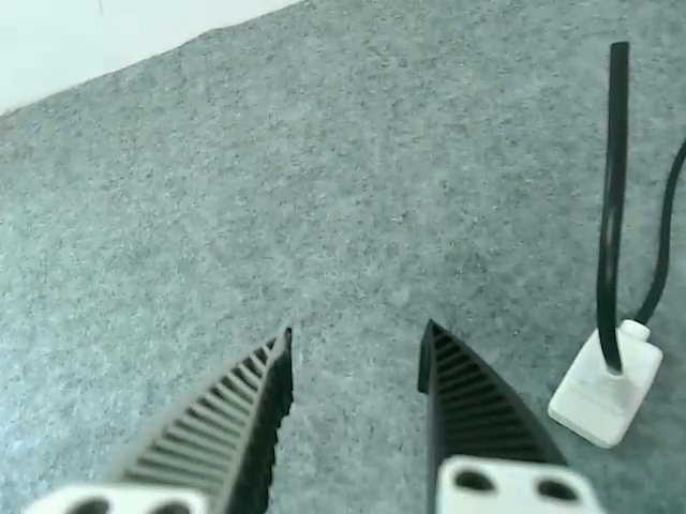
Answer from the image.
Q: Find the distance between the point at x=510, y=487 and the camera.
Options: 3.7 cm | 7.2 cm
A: 7.2 cm
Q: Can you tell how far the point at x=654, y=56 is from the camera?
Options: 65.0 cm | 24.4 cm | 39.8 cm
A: 24.4 cm
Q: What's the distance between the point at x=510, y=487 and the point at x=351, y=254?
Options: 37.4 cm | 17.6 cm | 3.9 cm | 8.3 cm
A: 17.6 cm
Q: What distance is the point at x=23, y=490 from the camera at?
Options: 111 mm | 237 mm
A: 237 mm
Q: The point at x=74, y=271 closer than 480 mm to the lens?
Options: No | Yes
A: Yes
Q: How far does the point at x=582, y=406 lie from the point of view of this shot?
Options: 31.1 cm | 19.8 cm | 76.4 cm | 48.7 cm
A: 19.8 cm
